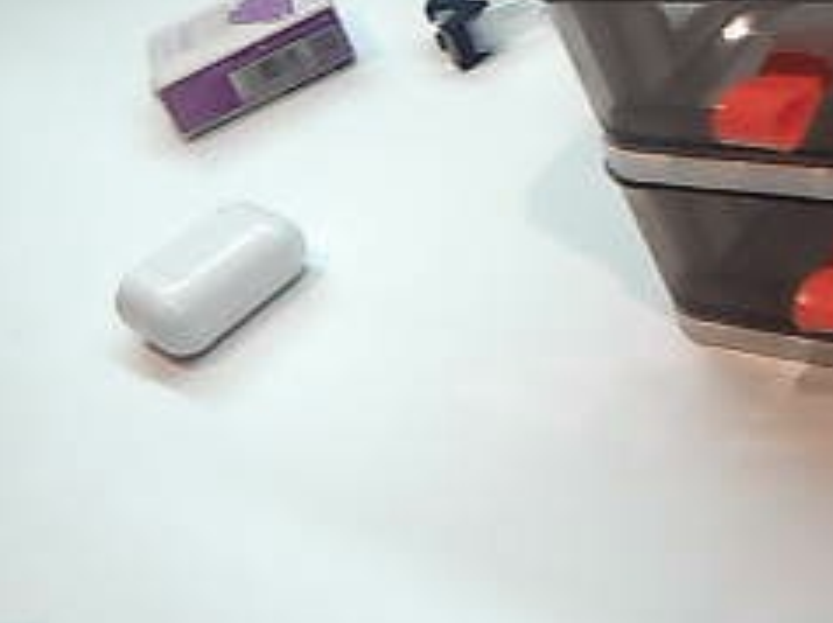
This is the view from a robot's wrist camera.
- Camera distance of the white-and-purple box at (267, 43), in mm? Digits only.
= 594
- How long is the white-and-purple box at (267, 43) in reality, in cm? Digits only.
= 7.3
